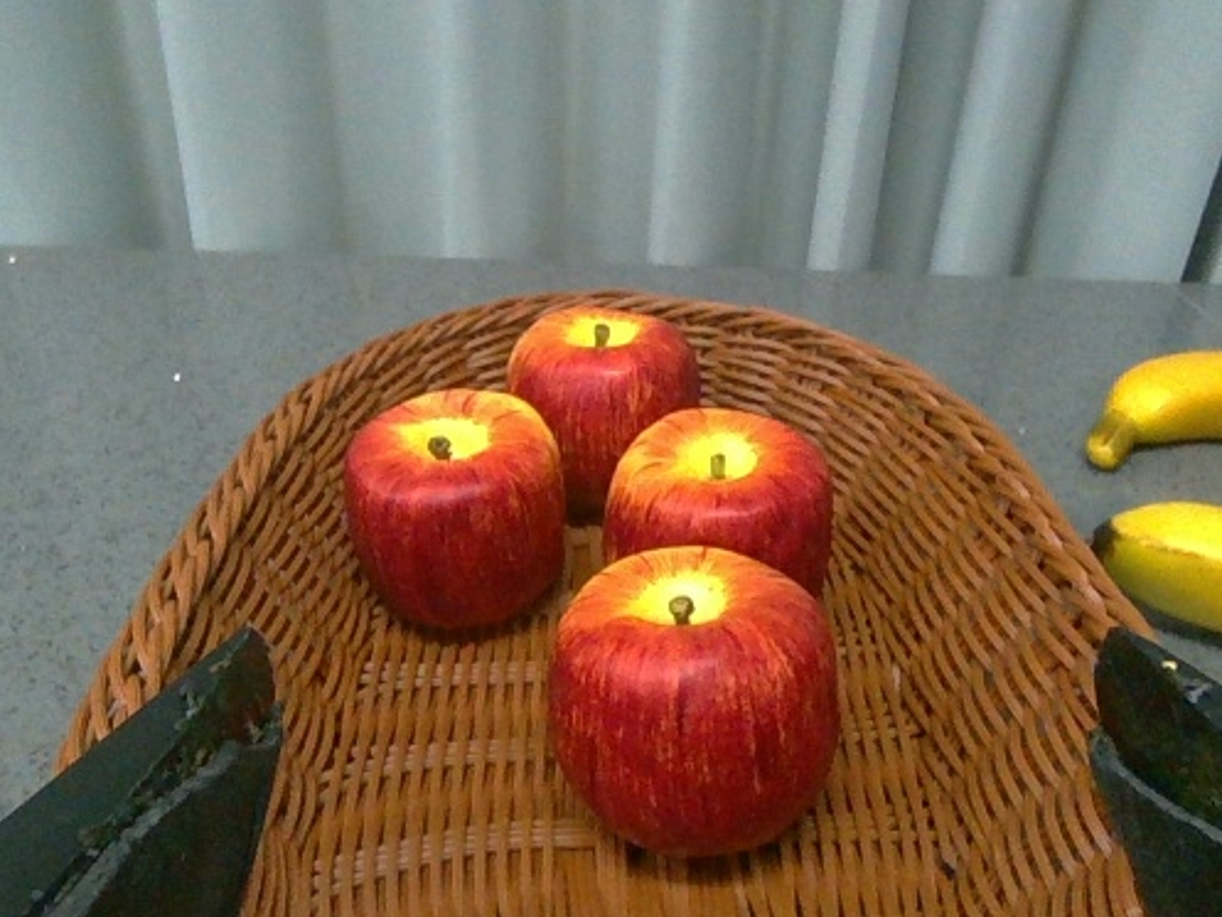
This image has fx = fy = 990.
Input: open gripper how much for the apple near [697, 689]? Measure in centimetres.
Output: Roughly 6.6 cm.
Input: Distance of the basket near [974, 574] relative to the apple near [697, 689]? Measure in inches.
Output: It comes to 4.6 in.
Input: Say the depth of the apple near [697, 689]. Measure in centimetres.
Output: 21.2 cm or so.
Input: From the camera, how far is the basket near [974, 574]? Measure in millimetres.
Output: It's about 284 mm away.
